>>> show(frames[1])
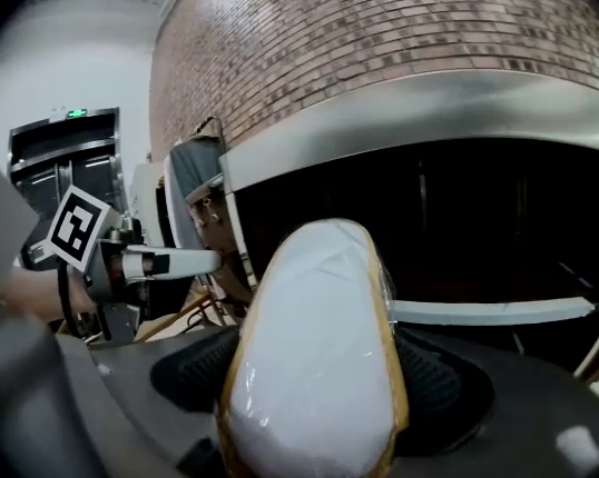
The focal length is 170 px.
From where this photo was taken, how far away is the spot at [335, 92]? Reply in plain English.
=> 60.8 cm, roughly.
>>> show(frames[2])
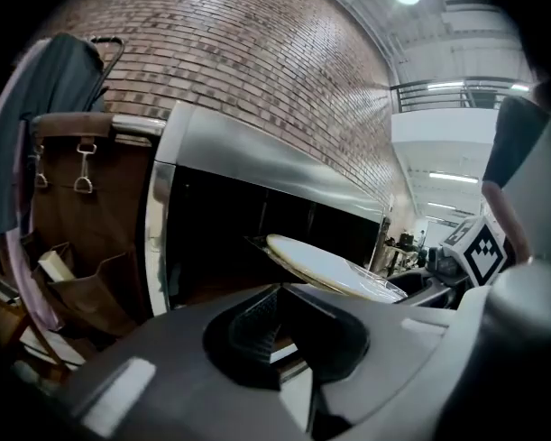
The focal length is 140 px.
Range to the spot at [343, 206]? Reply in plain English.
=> The camera is 32.6 cm from the spot at [343, 206].
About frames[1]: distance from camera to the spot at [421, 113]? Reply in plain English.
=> About 13.3 cm from the camera.
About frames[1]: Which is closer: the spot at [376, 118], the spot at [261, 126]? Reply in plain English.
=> The closer one is the spot at [376, 118].
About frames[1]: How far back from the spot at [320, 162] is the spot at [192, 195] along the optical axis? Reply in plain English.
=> It's 22.8 cm farther away.
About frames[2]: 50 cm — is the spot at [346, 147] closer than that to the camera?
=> no
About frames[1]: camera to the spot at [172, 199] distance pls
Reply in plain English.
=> Maybe 67.3 cm.
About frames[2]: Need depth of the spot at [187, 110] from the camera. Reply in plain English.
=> 12.2 cm or so.
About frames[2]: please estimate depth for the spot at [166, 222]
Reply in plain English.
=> Roughly 13.6 cm.
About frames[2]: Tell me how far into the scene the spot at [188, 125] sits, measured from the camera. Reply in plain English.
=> Approximately 12.8 cm.
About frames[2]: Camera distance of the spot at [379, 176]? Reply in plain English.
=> Depth: 164.5 cm.
